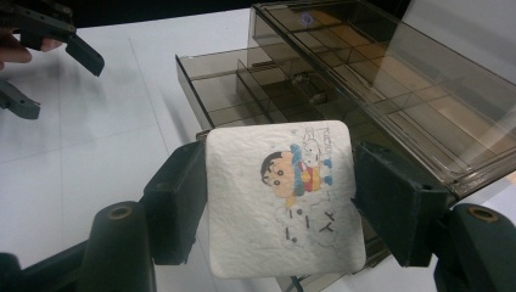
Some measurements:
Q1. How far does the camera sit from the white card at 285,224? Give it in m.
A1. Estimated at 0.080 m.

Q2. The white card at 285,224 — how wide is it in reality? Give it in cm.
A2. About 4.6 cm, judging by the image.

